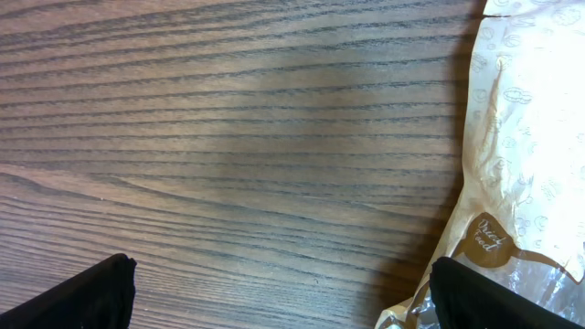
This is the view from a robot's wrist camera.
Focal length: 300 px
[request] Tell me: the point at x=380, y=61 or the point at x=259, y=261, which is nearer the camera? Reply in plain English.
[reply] The closer one is the point at x=380, y=61.
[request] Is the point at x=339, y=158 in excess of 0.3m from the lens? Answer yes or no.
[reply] no
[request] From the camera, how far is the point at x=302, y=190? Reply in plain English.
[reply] That's 0.155m.
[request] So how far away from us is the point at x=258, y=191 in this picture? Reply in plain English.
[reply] Close to 0.158m.
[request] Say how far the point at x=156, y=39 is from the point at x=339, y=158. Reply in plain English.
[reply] 0.108m
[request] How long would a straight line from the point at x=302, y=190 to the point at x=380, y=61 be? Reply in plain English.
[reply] I'd say 0.073m.
